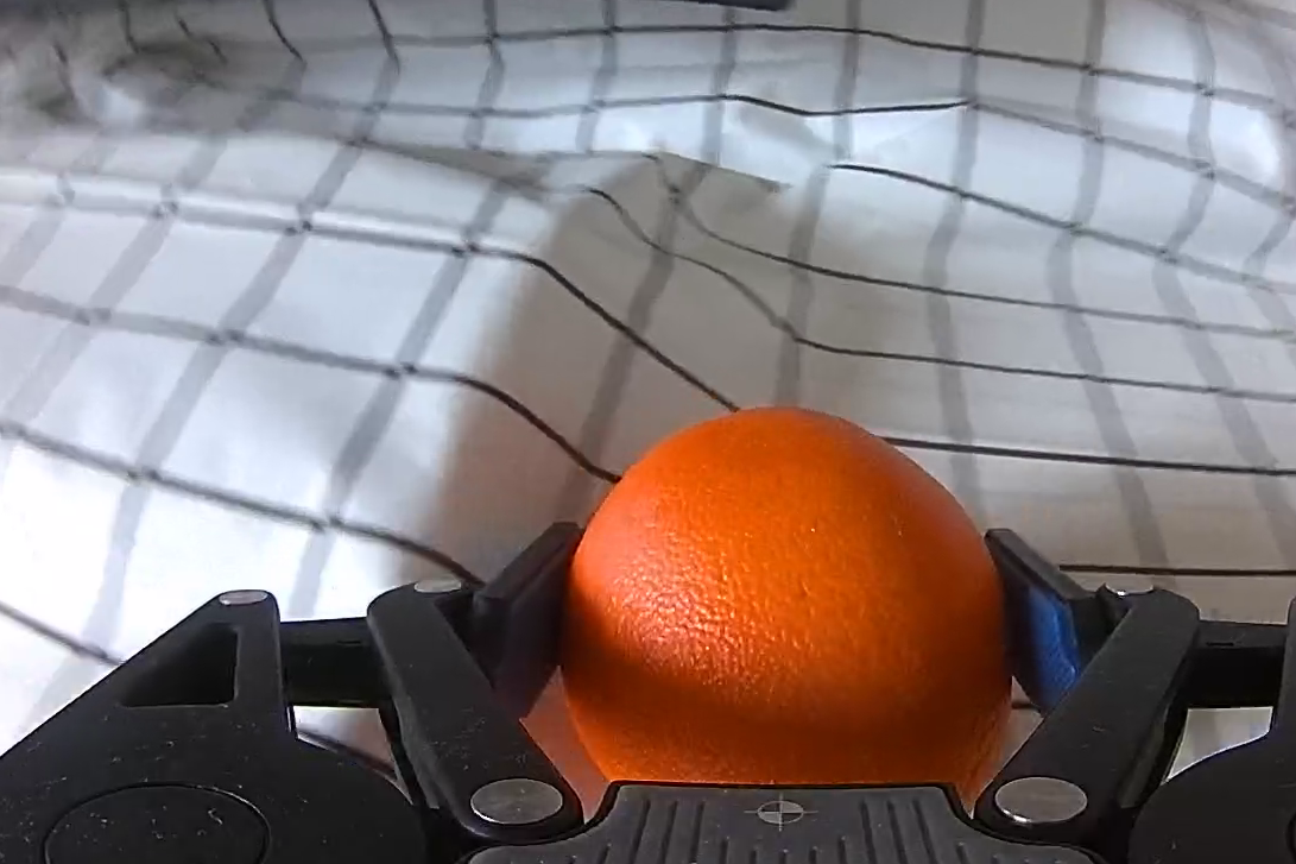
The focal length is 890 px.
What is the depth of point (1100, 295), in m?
0.303
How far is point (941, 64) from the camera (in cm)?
32.5
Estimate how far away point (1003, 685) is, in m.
0.112
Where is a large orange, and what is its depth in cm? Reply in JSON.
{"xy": [783, 601], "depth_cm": 10.3}
